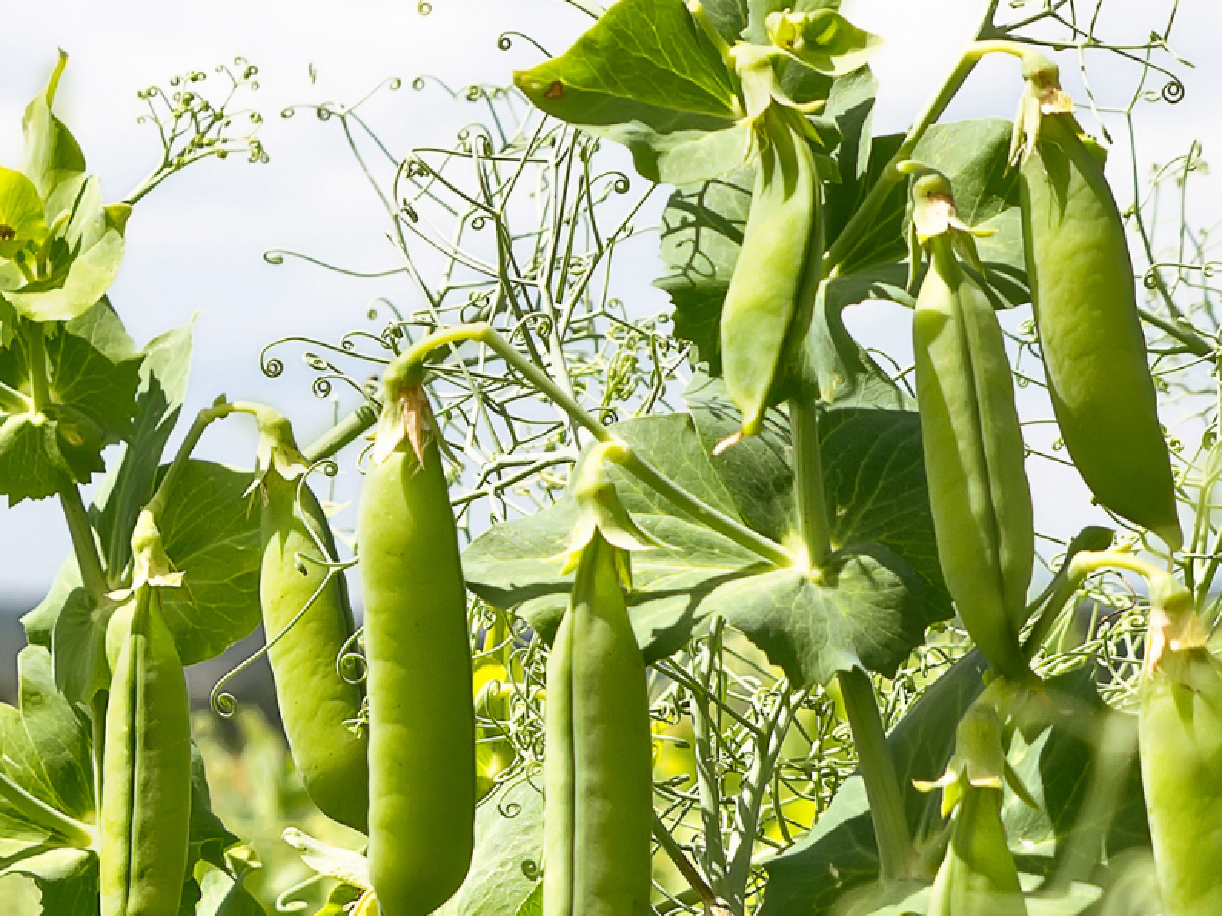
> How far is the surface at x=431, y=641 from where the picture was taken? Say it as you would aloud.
thirty-two centimetres
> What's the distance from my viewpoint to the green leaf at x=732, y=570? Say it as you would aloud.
thirty-five centimetres
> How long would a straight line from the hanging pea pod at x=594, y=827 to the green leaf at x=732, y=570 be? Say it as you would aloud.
five centimetres
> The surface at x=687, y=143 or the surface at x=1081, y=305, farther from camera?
the surface at x=687, y=143
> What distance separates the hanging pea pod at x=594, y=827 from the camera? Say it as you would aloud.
thirty-one centimetres
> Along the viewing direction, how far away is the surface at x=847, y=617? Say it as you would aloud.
thirty-three centimetres
